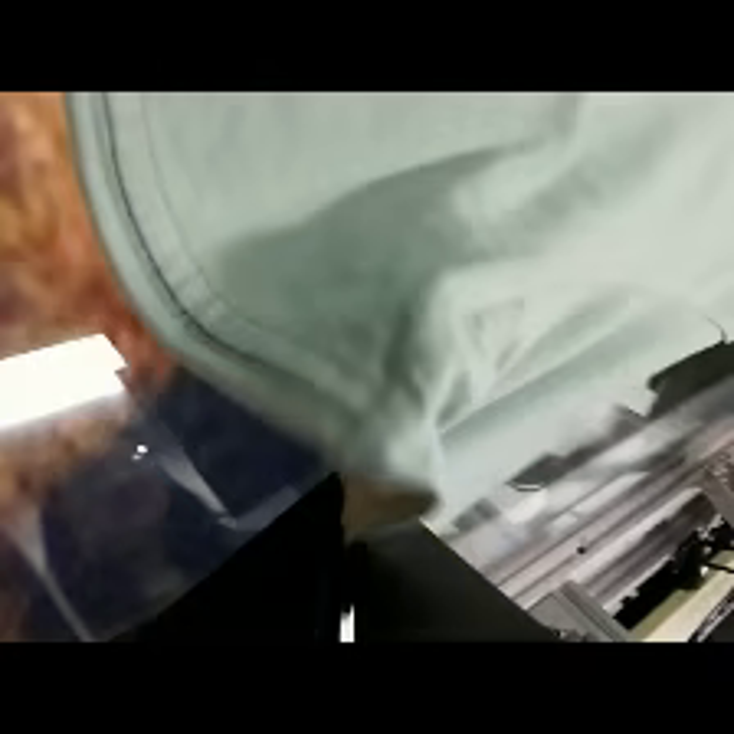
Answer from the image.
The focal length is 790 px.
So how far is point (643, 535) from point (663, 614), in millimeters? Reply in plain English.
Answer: The distance separating point (643, 535) and point (663, 614) is roughly 188mm.
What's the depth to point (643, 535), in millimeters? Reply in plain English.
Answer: From the viewpoint of this photo, point (643, 535) is 627mm away.
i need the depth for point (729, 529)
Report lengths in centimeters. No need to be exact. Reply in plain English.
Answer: The distance between the lens and point (729, 529) is 74cm.
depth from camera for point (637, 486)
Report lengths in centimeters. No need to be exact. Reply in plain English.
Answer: Point (637, 486) has a depth from the camera of 49cm.
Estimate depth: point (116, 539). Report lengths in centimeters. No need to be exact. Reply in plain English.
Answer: In camera coordinates, point (116, 539) has a depth of 21cm.
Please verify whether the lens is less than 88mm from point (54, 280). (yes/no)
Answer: no
